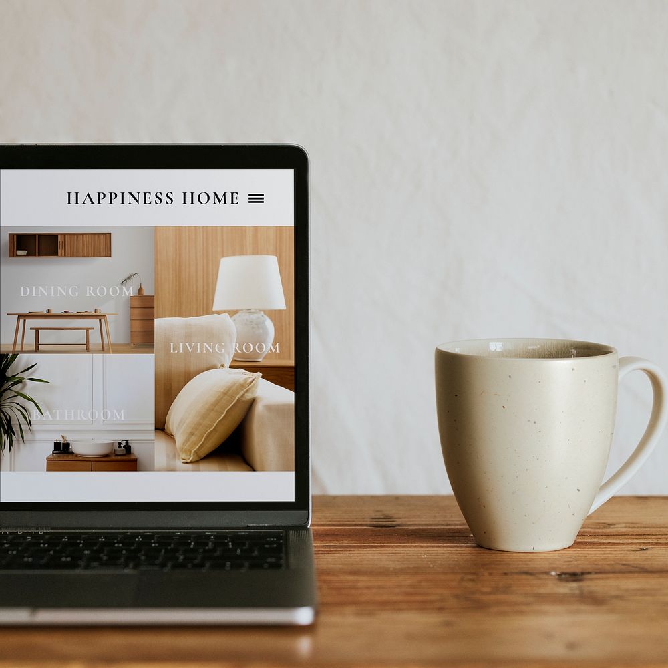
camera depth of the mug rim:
55.8 cm
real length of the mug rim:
9.2 cm
